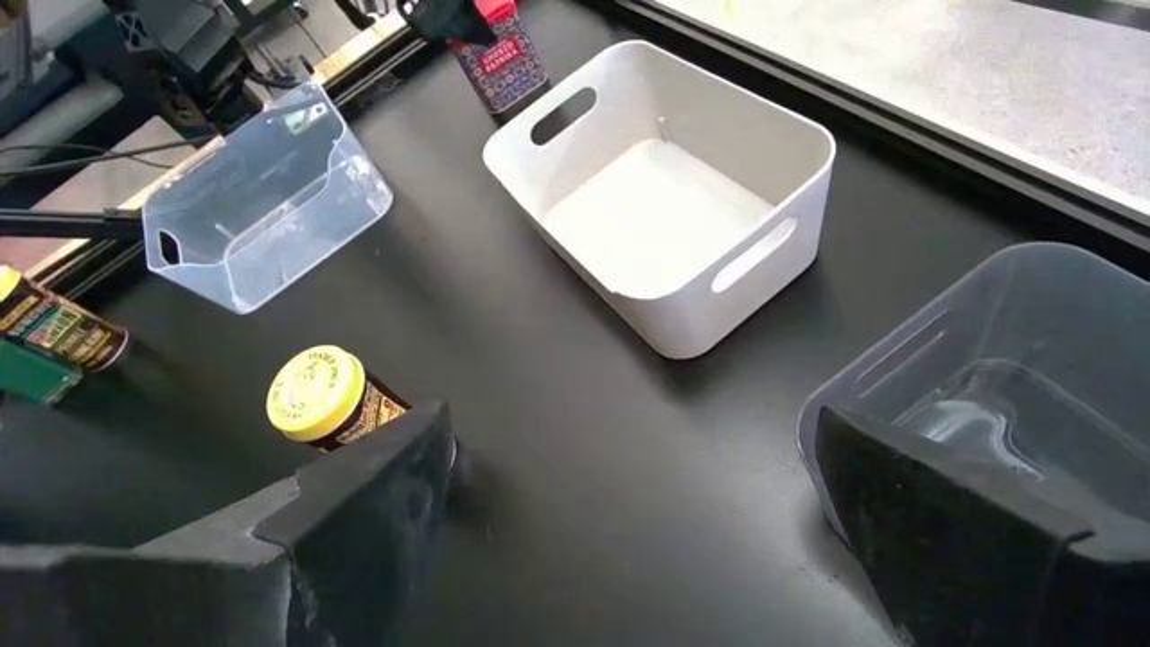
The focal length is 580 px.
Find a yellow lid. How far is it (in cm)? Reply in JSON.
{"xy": [317, 385], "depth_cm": 29.1}
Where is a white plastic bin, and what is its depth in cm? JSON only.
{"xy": [672, 189], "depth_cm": 43.4}
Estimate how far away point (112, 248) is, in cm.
65.7
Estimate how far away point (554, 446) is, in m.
0.357
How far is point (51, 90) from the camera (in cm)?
86.9
